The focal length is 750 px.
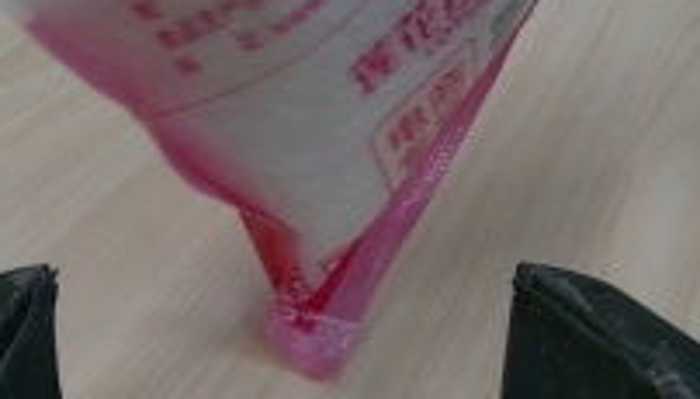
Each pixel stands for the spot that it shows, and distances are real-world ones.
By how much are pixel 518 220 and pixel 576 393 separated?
0.120 metres

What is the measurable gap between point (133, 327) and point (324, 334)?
0.044 meters

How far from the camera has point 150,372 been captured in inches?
5.91

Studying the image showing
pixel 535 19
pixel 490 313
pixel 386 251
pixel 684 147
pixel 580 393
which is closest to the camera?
pixel 580 393

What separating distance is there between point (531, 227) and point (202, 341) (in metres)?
0.092

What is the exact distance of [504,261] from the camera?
0.631 ft

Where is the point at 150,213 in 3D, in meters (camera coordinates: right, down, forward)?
(-0.050, 0.003, 0.186)

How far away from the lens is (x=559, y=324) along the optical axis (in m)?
0.092

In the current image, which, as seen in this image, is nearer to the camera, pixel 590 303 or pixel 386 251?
pixel 590 303

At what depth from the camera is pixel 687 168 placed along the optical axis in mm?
234

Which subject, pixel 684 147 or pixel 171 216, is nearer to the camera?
pixel 171 216

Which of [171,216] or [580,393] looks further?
[171,216]

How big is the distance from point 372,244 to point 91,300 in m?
0.065

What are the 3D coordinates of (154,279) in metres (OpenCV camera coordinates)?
(-0.046, 0.018, 0.170)

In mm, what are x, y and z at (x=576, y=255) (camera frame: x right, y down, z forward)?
(55, 14, 199)

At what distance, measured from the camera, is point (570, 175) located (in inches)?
8.78

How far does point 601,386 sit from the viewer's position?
0.084 m

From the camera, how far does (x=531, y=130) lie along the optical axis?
9.34 inches

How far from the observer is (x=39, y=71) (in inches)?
8.89

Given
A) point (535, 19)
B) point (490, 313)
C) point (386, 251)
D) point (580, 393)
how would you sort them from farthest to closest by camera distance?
point (535, 19)
point (490, 313)
point (386, 251)
point (580, 393)

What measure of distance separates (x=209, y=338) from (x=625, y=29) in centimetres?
20.6

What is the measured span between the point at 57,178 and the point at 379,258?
0.309ft

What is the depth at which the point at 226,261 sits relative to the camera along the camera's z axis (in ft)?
0.582
